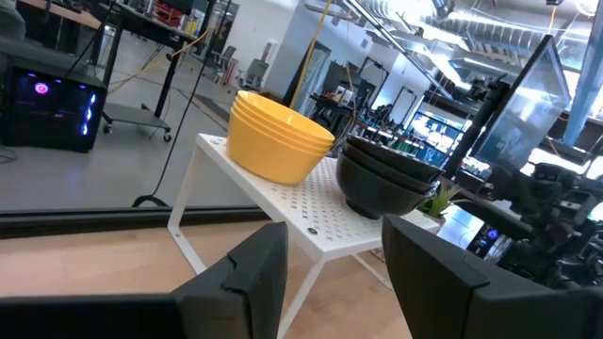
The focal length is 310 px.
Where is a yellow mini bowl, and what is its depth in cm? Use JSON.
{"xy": [243, 106], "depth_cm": 30.3}
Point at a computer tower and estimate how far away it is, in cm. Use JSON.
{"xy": [53, 103], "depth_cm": 194.0}
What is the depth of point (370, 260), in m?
0.59
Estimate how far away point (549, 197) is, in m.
0.52
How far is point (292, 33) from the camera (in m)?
4.25
